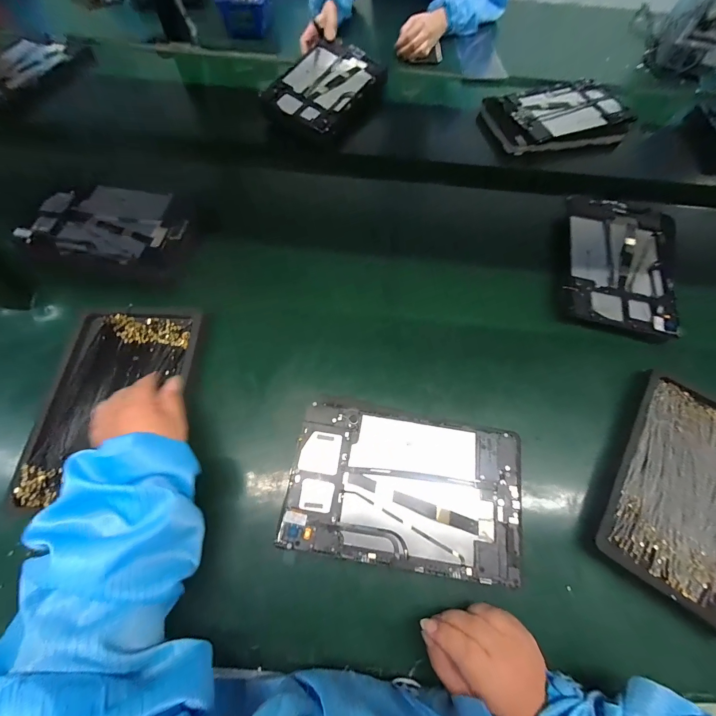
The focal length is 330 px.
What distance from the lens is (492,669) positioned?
266 millimetres

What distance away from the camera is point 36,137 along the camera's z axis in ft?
2.23

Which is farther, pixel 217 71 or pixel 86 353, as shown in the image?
pixel 217 71

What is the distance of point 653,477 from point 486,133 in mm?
683

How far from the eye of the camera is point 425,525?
338mm

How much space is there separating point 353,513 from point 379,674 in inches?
5.48

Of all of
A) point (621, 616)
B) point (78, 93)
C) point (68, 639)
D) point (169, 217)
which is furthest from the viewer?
point (78, 93)

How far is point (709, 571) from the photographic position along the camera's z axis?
0.34m

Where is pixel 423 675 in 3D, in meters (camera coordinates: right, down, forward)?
(0.060, 0.292, 0.302)

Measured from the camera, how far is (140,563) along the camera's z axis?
9.45 inches

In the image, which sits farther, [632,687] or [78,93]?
[78,93]

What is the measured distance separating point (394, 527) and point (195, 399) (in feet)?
0.89

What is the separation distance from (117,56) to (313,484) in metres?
1.03

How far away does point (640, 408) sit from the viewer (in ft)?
1.32

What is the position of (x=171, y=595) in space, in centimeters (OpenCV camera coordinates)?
(-15.4, 19.6, 27.0)

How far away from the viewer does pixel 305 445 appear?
36.3cm

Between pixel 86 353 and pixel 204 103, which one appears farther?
pixel 204 103

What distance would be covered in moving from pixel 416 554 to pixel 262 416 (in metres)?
0.23

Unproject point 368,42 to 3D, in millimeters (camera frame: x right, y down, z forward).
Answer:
(32, -934, 972)

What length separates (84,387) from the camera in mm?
386

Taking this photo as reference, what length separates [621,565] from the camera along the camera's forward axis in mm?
337

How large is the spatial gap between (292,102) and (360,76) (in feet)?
0.52

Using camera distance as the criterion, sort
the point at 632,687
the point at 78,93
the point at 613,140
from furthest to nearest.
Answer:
1. the point at 78,93
2. the point at 613,140
3. the point at 632,687
